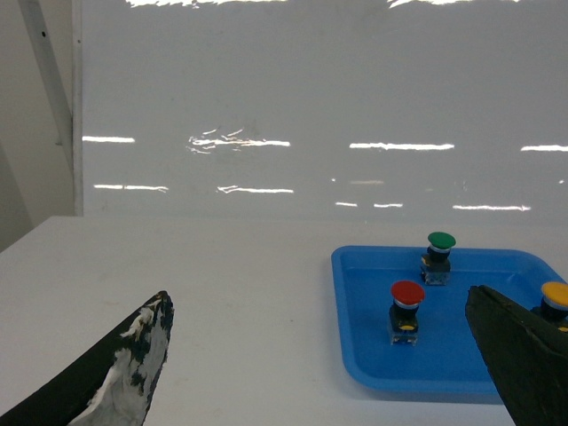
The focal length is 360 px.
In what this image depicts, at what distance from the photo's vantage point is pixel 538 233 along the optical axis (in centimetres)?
67.6

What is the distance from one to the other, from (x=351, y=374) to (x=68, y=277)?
0.459m

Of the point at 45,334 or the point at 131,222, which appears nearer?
the point at 45,334

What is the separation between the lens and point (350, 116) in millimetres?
696

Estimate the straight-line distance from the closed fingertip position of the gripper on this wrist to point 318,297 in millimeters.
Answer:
425

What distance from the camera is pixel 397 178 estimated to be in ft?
2.331

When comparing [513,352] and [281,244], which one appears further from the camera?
[281,244]

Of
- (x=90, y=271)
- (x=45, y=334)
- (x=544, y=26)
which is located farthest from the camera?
(x=544, y=26)

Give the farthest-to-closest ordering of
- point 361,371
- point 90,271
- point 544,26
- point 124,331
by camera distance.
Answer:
point 544,26 → point 90,271 → point 361,371 → point 124,331

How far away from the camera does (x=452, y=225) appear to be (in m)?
0.710

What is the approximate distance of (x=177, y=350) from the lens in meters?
0.436

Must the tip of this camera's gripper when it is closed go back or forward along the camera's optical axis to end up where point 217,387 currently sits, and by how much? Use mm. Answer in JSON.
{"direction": "forward", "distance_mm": 290}

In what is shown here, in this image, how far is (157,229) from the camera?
0.692m

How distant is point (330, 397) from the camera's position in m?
0.377

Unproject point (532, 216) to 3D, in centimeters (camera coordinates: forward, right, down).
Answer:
(70.9, 48.9, -1.0)

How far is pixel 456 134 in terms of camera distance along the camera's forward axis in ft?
2.273

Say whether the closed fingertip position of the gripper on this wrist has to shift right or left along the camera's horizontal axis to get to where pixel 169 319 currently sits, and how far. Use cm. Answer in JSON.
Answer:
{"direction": "left", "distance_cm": 4.1}

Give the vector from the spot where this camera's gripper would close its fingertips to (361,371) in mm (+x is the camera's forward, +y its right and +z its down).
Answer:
(265, 65, 132)

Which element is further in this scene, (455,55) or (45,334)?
(455,55)

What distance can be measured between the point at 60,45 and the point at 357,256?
73.2 centimetres

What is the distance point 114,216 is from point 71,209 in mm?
130

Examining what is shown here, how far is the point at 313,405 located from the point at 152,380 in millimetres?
328

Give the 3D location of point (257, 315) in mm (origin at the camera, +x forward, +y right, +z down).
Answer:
(486, -43, 128)

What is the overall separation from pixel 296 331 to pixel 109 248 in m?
0.381

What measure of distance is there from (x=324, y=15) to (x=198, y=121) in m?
0.314

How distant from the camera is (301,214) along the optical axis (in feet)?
2.388

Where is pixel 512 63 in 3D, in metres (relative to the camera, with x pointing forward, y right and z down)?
(0.667, 0.422, -0.300)
